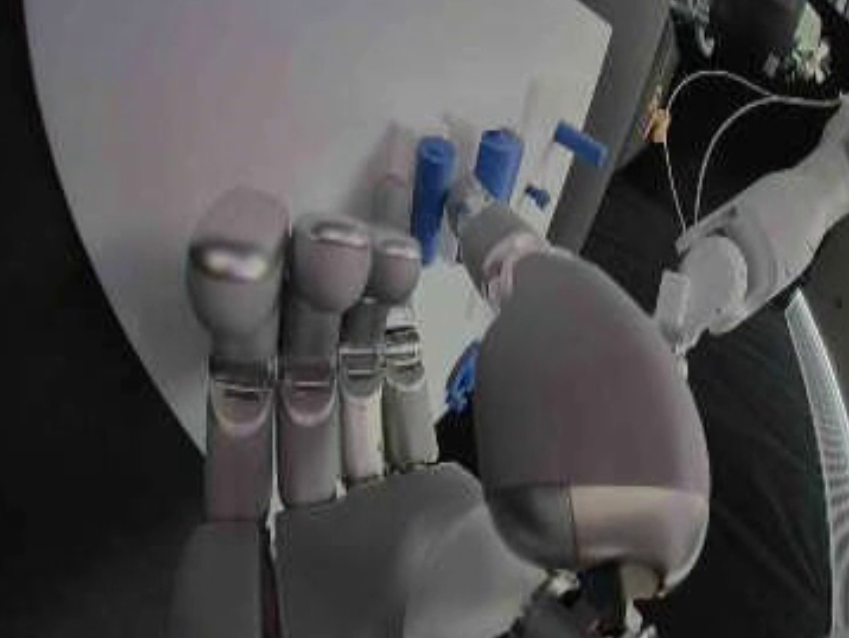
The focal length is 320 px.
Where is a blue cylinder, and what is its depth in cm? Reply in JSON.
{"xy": [501, 152], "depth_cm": 14.1}
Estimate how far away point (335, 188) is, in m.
0.119
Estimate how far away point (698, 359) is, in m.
1.270
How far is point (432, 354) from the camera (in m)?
0.270
